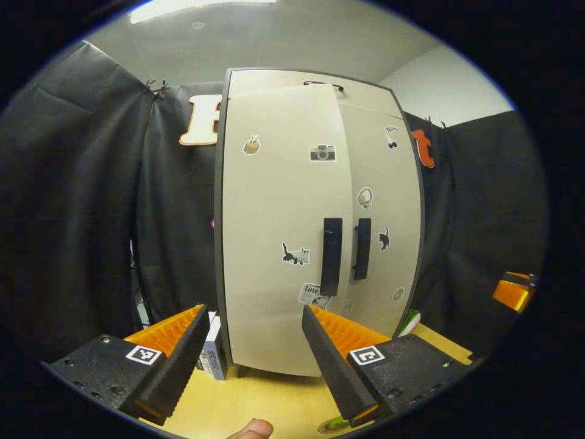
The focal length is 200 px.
Q: camera to the spot at x=175, y=178 distance pls
[A] 110.6cm
[B] 62.7cm
A: [B]
Q: If you measured straight from the cabinet at pixel x=315, y=219 to the spot at x=150, y=191 with a ruler, what would you get?
[A] 22.2cm
[B] 64.8cm
[C] 37.9cm
[D] 110.8cm
A: [B]
Q: Given 20cm, is the cabinet at pixel x=315, y=219 nearer the camera than that?
[A] No
[B] Yes
A: [A]
Q: depth of the spot at x=150, y=191 relative to the spot at x=183, y=332, how much more
[A] 35.9cm
[B] 50.8cm
A: [B]
Q: Give the depth of the spot at x=366, y=205 relative to the camera.
[A] 12.5cm
[B] 21.8cm
[C] 38.1cm
[D] 7.2cm
A: [C]
Q: Assess if the spot at x=113, y=281 is at a larger distance from the camera than the spot at x=159, y=108.
[A] Yes
[B] No
A: [B]
Q: camera to the spot at x=184, y=150 distance pls
[A] 37.0cm
[B] 13.0cm
[C] 62.4cm
[D] 22.0cm
A: [C]
Q: Estimate, in the real 3D scene, the distance from the spot at x=183, y=332 to the spot at x=175, y=178.
[A] 35.0cm
[B] 17.3cm
[C] 70.9cm
A: [C]
